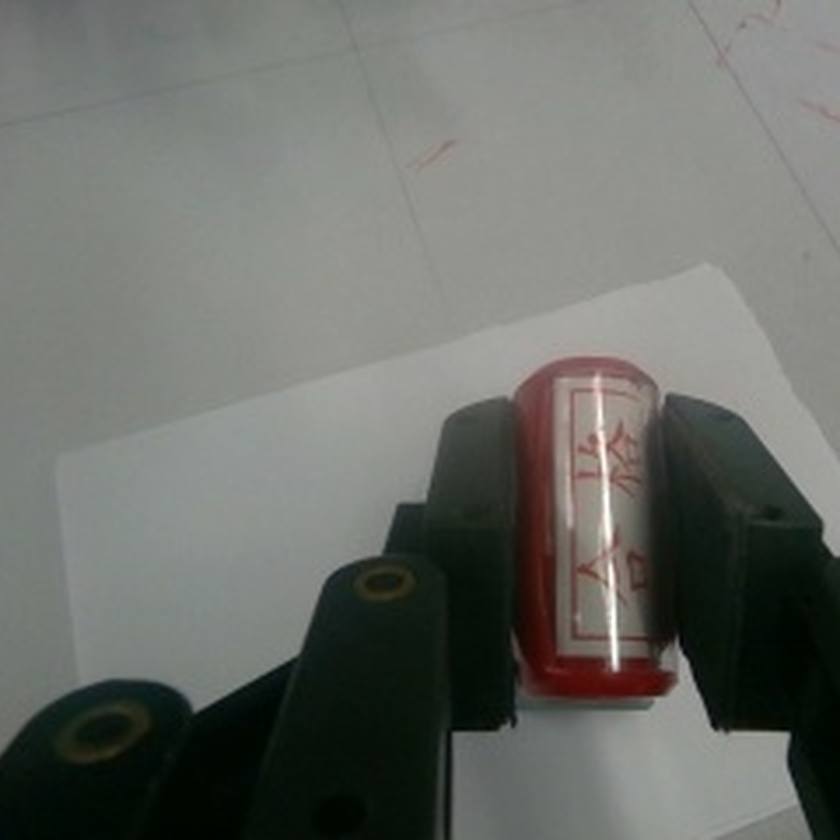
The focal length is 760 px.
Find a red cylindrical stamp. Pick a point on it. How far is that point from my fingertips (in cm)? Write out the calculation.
Where the fingertips would meet: pixel (580, 463), depth ≈ 11.2 cm
Red cylindrical stamp: pixel (589, 568), depth ≈ 8.4 cm
Ahead = object depth − fingertip depth = 8.4 − 11.2 = -2.8 cm
Right of the fingertips ≈ -0.1 cm
Down from the fingertips ≈ 1.0 cm
Straight-line distance = √(ahead² + right² + down²) = √((-2.8)² + (-0.1)² + 1.0²) = 3.0 cm
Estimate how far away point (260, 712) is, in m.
0.066
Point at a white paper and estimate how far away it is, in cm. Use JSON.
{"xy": [218, 505], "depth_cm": 14.6}
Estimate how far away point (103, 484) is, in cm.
14.7
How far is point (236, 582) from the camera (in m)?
0.140
